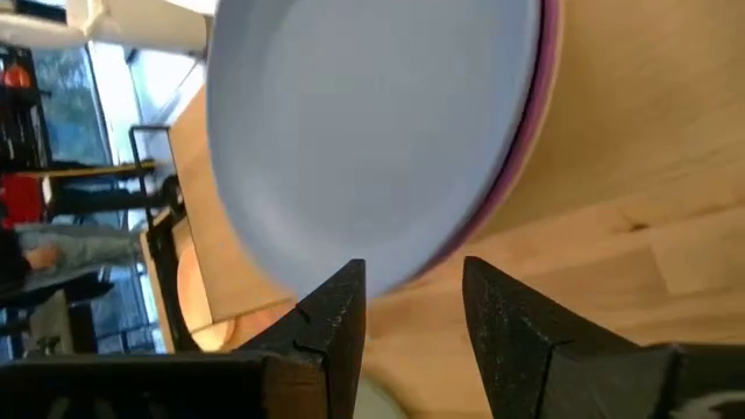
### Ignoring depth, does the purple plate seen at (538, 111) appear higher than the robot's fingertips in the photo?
yes

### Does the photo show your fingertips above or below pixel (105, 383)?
above

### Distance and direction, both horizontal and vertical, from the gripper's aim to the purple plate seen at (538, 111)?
37 mm to the right, 44 mm up

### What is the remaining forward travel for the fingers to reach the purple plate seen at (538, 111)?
around 19 mm

